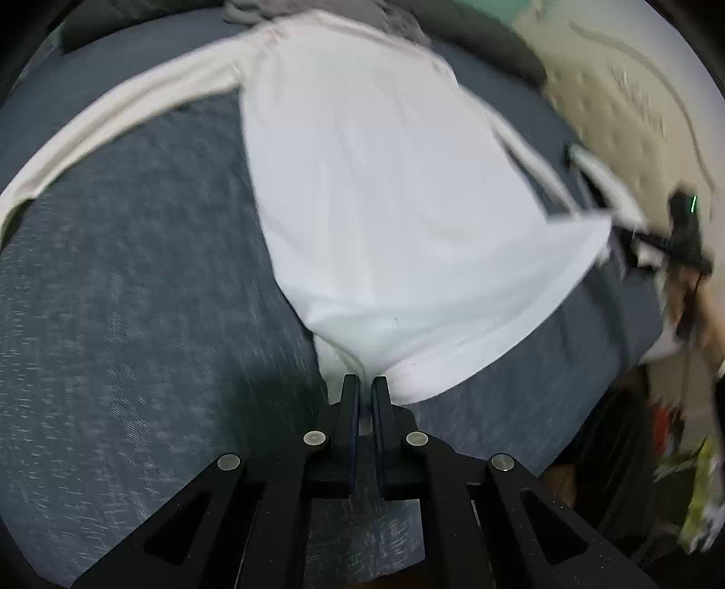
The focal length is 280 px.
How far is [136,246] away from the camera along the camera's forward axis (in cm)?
16.5

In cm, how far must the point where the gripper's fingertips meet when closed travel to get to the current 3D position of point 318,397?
6.9

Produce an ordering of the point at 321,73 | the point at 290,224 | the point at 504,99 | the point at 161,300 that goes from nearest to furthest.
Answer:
the point at 161,300 → the point at 290,224 → the point at 321,73 → the point at 504,99

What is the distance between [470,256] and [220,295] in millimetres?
235

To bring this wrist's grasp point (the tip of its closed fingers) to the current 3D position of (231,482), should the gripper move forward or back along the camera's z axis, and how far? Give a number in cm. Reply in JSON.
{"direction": "back", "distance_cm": 7.2}

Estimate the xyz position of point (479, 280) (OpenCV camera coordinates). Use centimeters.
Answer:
(11.4, -2.9, 25.9)

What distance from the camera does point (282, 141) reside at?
23.6 centimetres

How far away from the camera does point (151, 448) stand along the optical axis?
13.2 cm

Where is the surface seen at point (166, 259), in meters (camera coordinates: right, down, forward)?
(-0.151, -0.039, 0.174)

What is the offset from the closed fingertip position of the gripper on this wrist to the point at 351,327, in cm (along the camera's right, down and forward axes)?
(-0.8, -2.2, 6.6)

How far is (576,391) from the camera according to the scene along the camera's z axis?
11.64 inches

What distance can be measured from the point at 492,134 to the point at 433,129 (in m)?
0.18

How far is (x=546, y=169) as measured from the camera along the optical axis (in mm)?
438

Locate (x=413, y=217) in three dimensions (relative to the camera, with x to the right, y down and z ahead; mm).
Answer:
(49, -92, 265)

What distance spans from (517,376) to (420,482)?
245mm

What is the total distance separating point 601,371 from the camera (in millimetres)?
336

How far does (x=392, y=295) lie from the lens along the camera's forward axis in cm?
22.3

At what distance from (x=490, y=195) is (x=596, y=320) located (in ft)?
0.97

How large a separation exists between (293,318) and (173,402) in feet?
0.35

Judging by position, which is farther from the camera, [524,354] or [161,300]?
[524,354]

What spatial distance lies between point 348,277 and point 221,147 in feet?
0.61

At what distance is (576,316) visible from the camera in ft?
1.14

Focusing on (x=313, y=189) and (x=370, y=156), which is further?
(x=370, y=156)

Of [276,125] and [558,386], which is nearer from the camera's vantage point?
[276,125]

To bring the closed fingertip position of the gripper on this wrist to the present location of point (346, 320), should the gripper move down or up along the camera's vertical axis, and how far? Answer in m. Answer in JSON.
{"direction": "up", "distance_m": 0.027}

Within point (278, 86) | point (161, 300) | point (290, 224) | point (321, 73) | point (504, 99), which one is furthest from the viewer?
point (504, 99)

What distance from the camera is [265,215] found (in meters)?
0.21
